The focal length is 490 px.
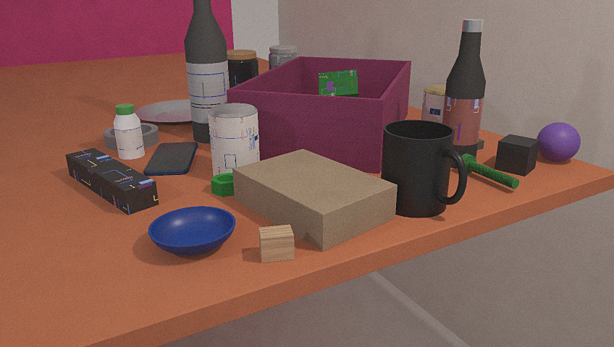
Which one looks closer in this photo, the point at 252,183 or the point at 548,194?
the point at 252,183

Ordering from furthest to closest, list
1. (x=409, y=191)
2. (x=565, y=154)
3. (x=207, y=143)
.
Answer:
(x=207, y=143) > (x=565, y=154) > (x=409, y=191)

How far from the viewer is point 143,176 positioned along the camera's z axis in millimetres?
680

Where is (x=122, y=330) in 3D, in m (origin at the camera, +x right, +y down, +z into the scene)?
(-0.165, 0.141, 0.437)

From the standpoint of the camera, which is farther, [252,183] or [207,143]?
[207,143]

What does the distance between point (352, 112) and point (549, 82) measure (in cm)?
61.4

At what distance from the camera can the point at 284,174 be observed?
2.130 ft

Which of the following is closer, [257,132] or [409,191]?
[409,191]

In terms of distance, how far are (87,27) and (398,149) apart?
163.6 centimetres

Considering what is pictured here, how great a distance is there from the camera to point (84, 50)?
1.860 metres

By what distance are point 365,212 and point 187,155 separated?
1.247 ft

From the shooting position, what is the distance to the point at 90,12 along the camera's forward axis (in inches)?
72.03

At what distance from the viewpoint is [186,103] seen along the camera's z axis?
1.171m

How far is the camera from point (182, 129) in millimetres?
1015

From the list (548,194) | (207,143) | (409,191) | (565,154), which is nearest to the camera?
(409,191)

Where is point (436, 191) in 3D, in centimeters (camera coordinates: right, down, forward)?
(16.6, 2.3, 62.4)

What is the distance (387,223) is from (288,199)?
13.4cm

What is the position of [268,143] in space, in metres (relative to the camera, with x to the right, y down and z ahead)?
(-0.064, -0.050, 0.817)

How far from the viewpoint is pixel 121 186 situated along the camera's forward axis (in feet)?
2.115

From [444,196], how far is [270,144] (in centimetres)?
31.6

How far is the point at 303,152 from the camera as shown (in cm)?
72.8

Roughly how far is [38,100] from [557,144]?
1212 millimetres

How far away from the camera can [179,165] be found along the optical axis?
79.4 cm
